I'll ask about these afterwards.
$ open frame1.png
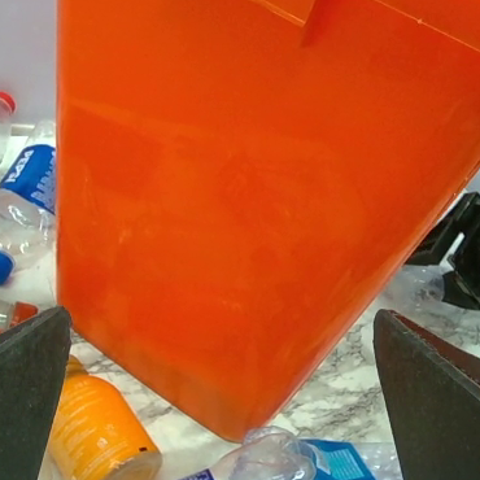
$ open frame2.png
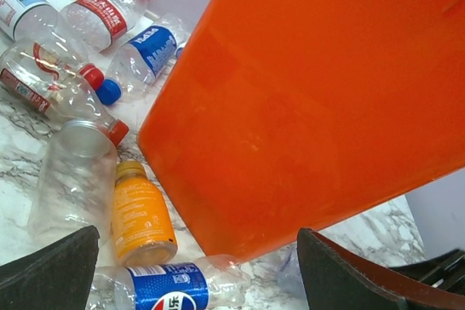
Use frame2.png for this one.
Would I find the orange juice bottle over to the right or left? Left.
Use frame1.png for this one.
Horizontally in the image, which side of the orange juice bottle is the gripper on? Right.
